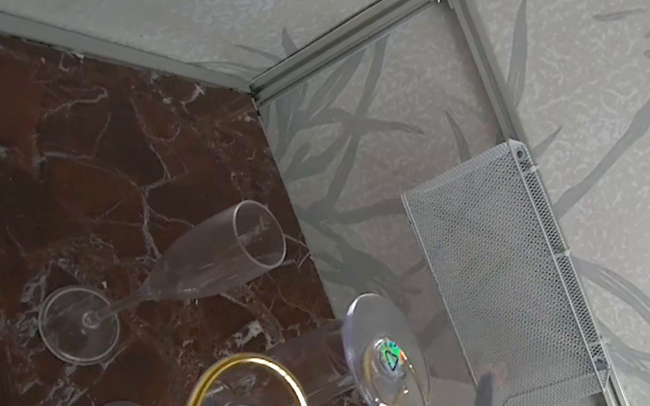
Please estimate how far the spot at 461,339 lies from the spot at 118,111. Report lengths in mm. Answer in a sentence.

I get 495 mm.

Distance of the spot at 118,111 from the lens, in mm? Tell me briefly.

About 689 mm from the camera.

I'm trying to figure out how much farther back the spot at 265,314 is than the spot at 57,357. Any idea, in mm? Tell me briefly.

Close to 216 mm.

Which is the closer of the two, the spot at 371,174 or the spot at 461,339? Answer in a sentence.

The spot at 461,339 is nearer.

